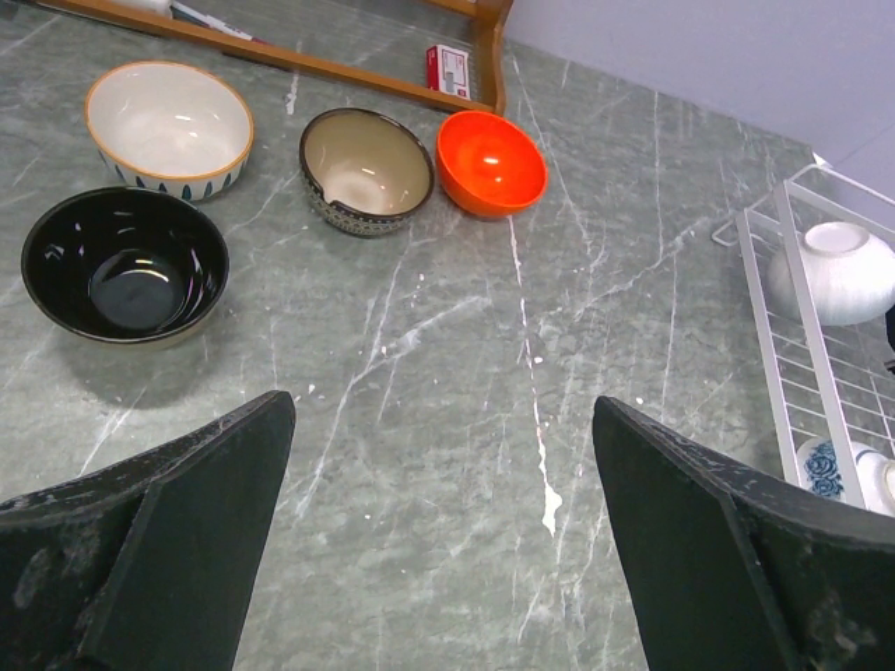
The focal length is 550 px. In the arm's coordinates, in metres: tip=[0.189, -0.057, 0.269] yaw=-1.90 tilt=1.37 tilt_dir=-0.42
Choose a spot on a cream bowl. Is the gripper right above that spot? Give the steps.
Cream bowl: pixel (168, 123)
Spot straight below the gripper: (295, 534)
Gap right in the picture ≈ -0.145 m
Gap up in the picture ≈ 0.299 m
Picture right, in the arm's axes = (cos(yaw), sin(yaw)) = (cos(-1.90), sin(-1.90)) = (-0.323, -0.946)
Picture up, in the arm's axes = (-sin(yaw), cos(yaw)) = (0.946, -0.323)
Move = gap right · picture right + gap up · picture up = -0.145 · (-0.323, -0.946) + 0.299 · (0.946, -0.323) = (0.330, 0.041) m
Target = tip + move = (0.189, -0.057) + (0.330, 0.041) = (0.519, -0.016) m
Distance to move = √(0.330² + 0.041²) = 0.333 m
Lined up (within 0.02 m)? 0.333 ≥ 0.02, so no
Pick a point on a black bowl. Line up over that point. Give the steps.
Black bowl: pixel (126, 266)
Spot straight below the gripper: (295, 534)
Gap right in the picture ≈ -0.141 m
Gap up in the picture ≈ 0.164 m
Picture right, in the arm's axes = (cos(yaw), sin(yaw)) = (cos(-1.90), sin(-1.90)) = (-0.323, -0.946)
Picture up, in the arm's axes = (-sin(yaw), cos(yaw)) = (0.946, -0.323)
Move = gap right · picture right + gap up · picture up = -0.141 · (-0.323, -0.946) + 0.164 · (0.946, -0.323) = (0.201, 0.080) m
Target = tip + move = (0.189, -0.057) + (0.201, 0.080) = (0.390, 0.023) m
Distance to move = √(0.201² + 0.080²) = 0.216 m
Lined up to begin with (within 0.02 m)? 0.216 ≥ 0.02, so no
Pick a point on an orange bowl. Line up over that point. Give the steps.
Orange bowl: pixel (491, 162)
Spot straight below the gripper: (295, 534)
Gap right in the picture ≈ 0.138 m
Gap up in the picture ≈ 0.356 m
Picture right, in the arm's axes = (cos(yaw), sin(yaw)) = (cos(-1.90), sin(-1.90)) = (-0.323, -0.946)
Picture up, in the arm's axes = (-sin(yaw), cos(yaw)) = (0.946, -0.323)
Move = gap right · picture right + gap up · picture up = 0.138 · (-0.323, -0.946) + 0.356 · (0.946, -0.323) = (0.292, -0.246) m
Target = tip + move = (0.189, -0.057) + (0.292, -0.246) = (0.481, -0.303) m
Distance to move = √(0.292² + (-0.246)²) = 0.382 m
Lined up to begin with (within 0.02 m)? 0.382 ≥ 0.02, so no
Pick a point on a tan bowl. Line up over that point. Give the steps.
Tan bowl: pixel (367, 168)
Spot straight below the gripper: (295, 534)
Gap right in the picture ≈ 0.017 m
Gap up in the picture ≈ 0.309 m
Picture right, in the arm's axes = (cos(yaw), sin(yaw)) = (cos(-1.90), sin(-1.90)) = (-0.323, -0.946)
Picture up, in the arm's axes = (-sin(yaw), cos(yaw)) = (0.946, -0.323)
Move = gap right · picture right + gap up · picture up = 0.017 · (-0.323, -0.946) + 0.309 · (0.946, -0.323) = (0.287, -0.116) m
Target = tip + move = (0.189, -0.057) + (0.287, -0.116) = (0.476, -0.173) m
Distance to move = √(0.287² + (-0.116)²) = 0.310 m
Lined up to begin with (within 0.02 m)? 0.310 ≥ 0.02, so no
